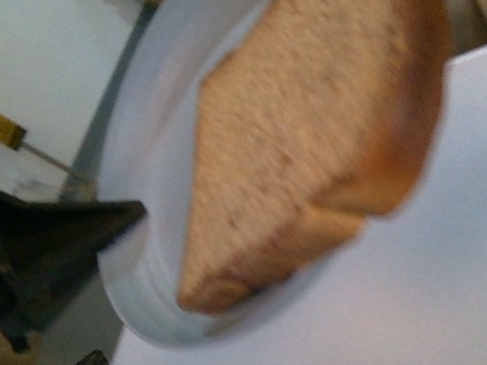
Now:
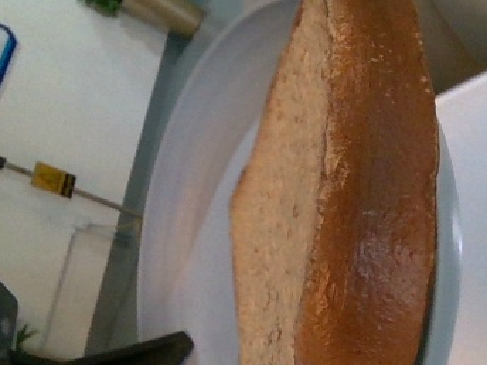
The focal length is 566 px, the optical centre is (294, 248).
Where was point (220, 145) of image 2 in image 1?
[197, 38]
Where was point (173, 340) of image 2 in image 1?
[130, 205]
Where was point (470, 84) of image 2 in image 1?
hidden
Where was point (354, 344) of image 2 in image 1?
moved
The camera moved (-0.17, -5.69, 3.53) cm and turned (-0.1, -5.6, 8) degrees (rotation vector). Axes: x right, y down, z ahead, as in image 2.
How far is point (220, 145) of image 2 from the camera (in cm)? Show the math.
Same point in image 1: (197, 38)
Lens distortion: small
With the camera's turn undone = (197, 38) rotated by (0.1, 5.6, -8) degrees = (225, 51)
Disparity in y = 51 - 145 = -94 px
Pixels from centre = 51 - 248 = -197 px
Depth = (focal length × move down - pixels from centre × move ahead) / disparity = (566 × (-5.69) - (-197) × 3.53) / (-94) = (-3220.54 - (-695.41)) / (-94) = -2525.13 / (-94) = 26.9 cm
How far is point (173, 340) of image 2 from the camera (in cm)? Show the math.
Same point in image 1: (130, 205)
Lens distortion: small
With the camera's turn undone = (130, 205) rotated by (0.1, 5.6, -8) degrees = (184, 224)
Disparity in y = 224 - 340 = -116 px
Pixels from centre = 224 - 248 = -24 px
Depth = (focal length × move down - pixels from centre × move ahead) / disparity = (566 × (-5.69) - (-24) × 3.53) / (-116) = (-3220.54 - (-84.72)) / (-116) = -3135.82 / (-116) = 27.0 cm
